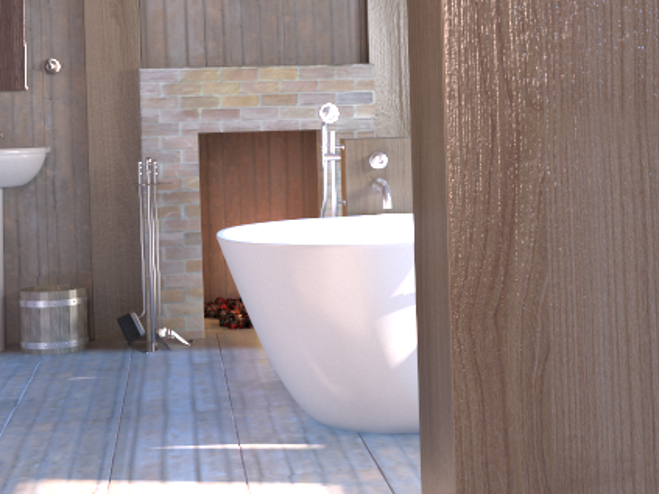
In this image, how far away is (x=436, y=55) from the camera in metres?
1.55

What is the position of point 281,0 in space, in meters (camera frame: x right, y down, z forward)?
(-0.24, -1.23, 6.90)

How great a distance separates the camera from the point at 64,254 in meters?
6.90

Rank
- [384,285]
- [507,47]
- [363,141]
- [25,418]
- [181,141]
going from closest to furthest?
[507,47]
[384,285]
[25,418]
[363,141]
[181,141]

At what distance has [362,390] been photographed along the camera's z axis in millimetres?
4484

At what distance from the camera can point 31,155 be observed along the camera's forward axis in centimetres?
647

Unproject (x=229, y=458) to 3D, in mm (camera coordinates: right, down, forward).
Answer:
(-301, 649, 4395)

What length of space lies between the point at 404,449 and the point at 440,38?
300cm

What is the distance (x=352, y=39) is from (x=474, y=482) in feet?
18.2

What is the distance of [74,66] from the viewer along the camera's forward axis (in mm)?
6814

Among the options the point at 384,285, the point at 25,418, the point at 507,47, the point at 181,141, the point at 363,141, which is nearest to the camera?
the point at 507,47

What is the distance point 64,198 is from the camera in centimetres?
687

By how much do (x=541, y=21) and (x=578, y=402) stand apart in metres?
0.43

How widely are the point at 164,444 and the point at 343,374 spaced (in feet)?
2.09

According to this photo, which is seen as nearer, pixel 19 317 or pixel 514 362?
pixel 514 362

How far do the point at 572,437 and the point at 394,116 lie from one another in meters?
5.42

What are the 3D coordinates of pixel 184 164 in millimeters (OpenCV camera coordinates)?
(-687, -399, 6707)

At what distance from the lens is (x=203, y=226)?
813cm

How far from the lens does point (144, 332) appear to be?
6.57 m

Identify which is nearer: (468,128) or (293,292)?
(468,128)

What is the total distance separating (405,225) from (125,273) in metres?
1.90

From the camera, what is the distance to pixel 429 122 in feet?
5.32

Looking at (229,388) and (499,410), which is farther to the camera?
(229,388)
